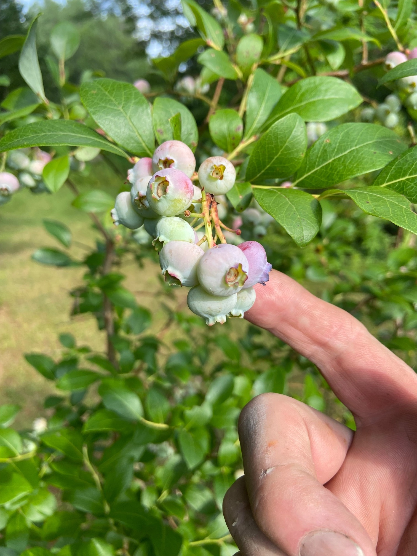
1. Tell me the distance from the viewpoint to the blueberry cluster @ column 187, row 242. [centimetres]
12.4 cm
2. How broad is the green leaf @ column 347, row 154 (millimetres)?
16 mm
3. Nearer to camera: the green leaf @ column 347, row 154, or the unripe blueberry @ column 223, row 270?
the unripe blueberry
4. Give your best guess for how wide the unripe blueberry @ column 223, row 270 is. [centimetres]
1.3 cm
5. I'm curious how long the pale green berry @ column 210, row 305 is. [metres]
0.012 m
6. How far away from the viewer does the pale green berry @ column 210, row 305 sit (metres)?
0.126 m
